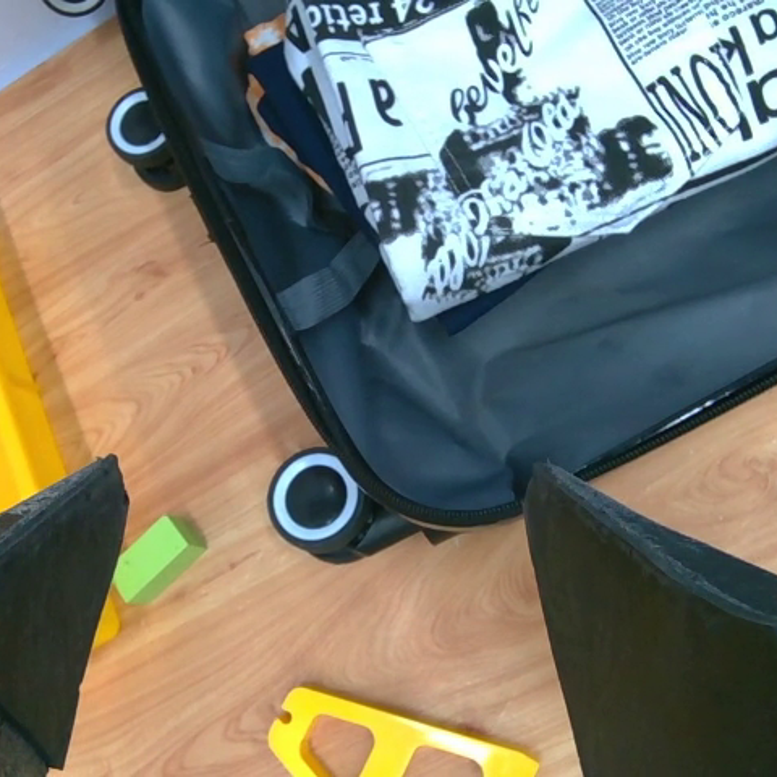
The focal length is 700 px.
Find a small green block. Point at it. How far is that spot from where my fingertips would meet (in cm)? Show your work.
Where the fingertips would meet: at (324, 477), depth: about 14.9 cm
Small green block: at (154, 562), depth: about 39.8 cm
Ahead = object depth - fingertip depth = 39.8 - 14.9 = 24.9 cm
Right of the fingertips: about -9.9 cm
Down from the fingertips: about 7.8 cm
Distance = sqrt(ahead^2 + right^2 + down^2) = sqrt(24.9^2 + (-9.9)^2 + 7.8^2) = 27.9 cm
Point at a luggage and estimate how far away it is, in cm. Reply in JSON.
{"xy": [693, 308], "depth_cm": 32.1}
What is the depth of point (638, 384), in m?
0.319
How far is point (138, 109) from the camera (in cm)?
46.2
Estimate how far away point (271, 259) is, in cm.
36.8
